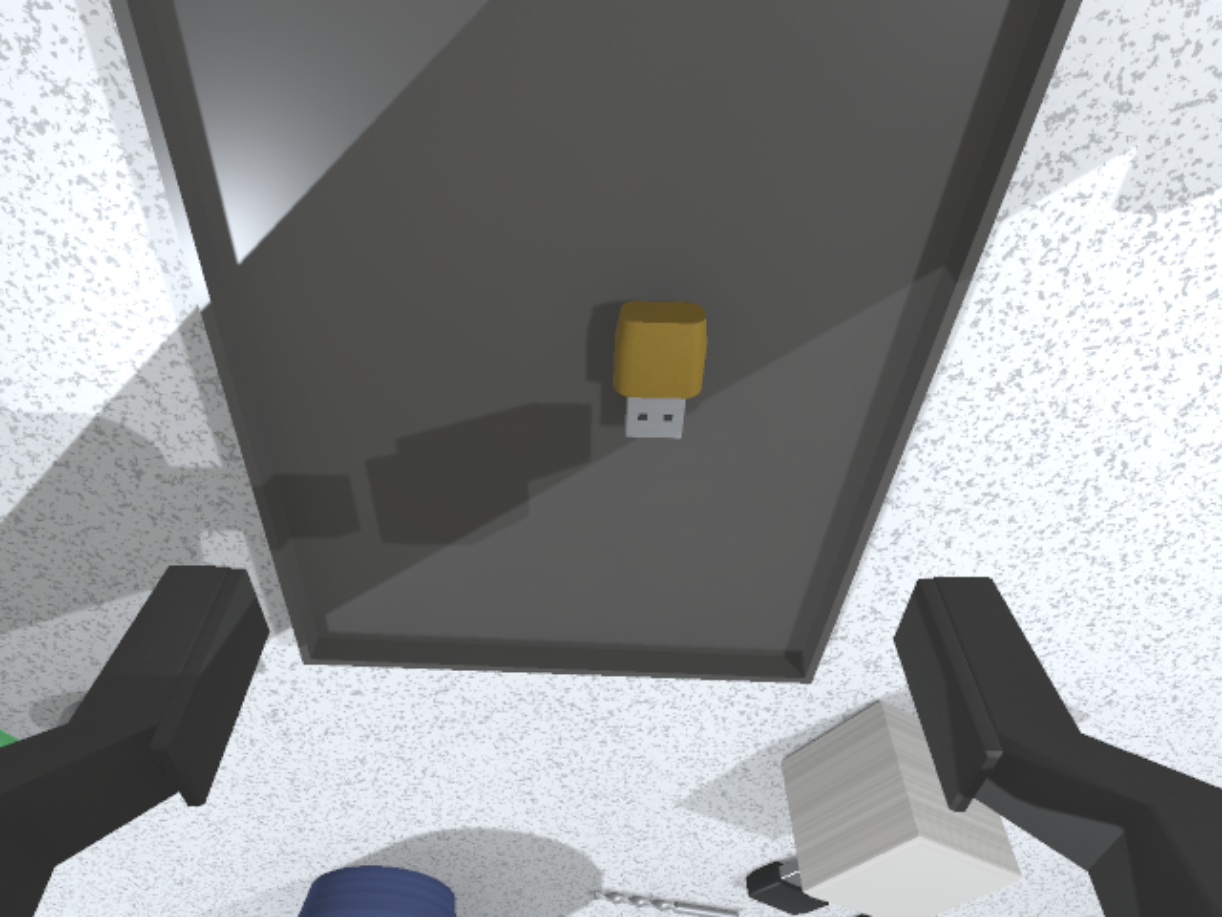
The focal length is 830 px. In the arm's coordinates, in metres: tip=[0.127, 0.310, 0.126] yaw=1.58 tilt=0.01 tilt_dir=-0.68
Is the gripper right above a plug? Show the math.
Plug: pixel (659, 363)
Going straight down, the gripper lands at: (591, 347)
Offset right in the picture ≈ 0.013 m
Offset up in the picture ≈ 0.002 m
Picture right, in the arm's axes = (cos(yaw), sin(yaw)) = (cos(1.58), sin(1.58)) = (-0.009, 1.000)
Picture up, in the arm's axes = (-sin(yaw), cos(yaw)) = (-1.000, -0.009)
Move = offset right * picture right + offset up * picture up = 0.013 * (-0.009, 1.000) + 0.002 * (-1.000, -0.009) = (-0.002, 0.013) m
New position = tip + move = (0.127, 0.310) + (-0.002, 0.013) = (0.125, 0.323) m
Distance to move = sqrt((-0.002)^2 + 0.013^2) = 0.013 m
Lined up (within 0.02 m)? 0.013 < 0.02, so yes
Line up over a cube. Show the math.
Cube: pixel (888, 822)
Going straight down, the gripper lands at: (591, 347)
Offset right in the picture ≈ 0.087 m
Offset up in the picture ≈ -0.135 m
Picture right, in the arm's axes = (cos(yaw), sin(yaw)) = (cos(1.58), sin(1.58)) = (-0.009, 1.000)
Picture up, in the arm's axes = (-sin(yaw), cos(yaw)) = (-1.000, -0.009)
Move = offset right * picture right + offset up * picture up = 0.087 * (-0.009, 1.000) + (-0.135) * (-1.000, -0.009) = (0.134, 0.088) m
New position = tip + move = (0.127, 0.310) + (0.134, 0.088) = (0.261, 0.398) m
Distance to move = sqrt(0.134^2 + 0.088^2) = 0.160 m
Lined up before moving (within 0.02 m)? 0.160 >= 0.02, so no
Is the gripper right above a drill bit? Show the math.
Drill bit: pixel (667, 906)
Going straight down, the gripper lands at: (591, 347)
Offset right in the picture ≈ 0.037 m
Offset up in the picture ≈ -0.285 m
Picture right, in the arm's axes = (cos(yaw), sin(yaw)) = (cos(1.58), sin(1.58)) = (-0.009, 1.000)
Picture up, in the arm's axes = (-sin(yaw), cos(yaw)) = (-1.000, -0.009)
Move = offset right * picture right + offset up * picture up = 0.037 * (-0.009, 1.000) + (-0.285) * (-1.000, -0.009) = (0.285, 0.040) m
New position = tip + move = (0.127, 0.310) + (0.285, 0.040) = (0.412, 0.350) m
Distance to move = sqrt(0.285^2 + 0.040^2) = 0.288 m
Lined up (within 0.02 m)? 0.288 >= 0.02, so no
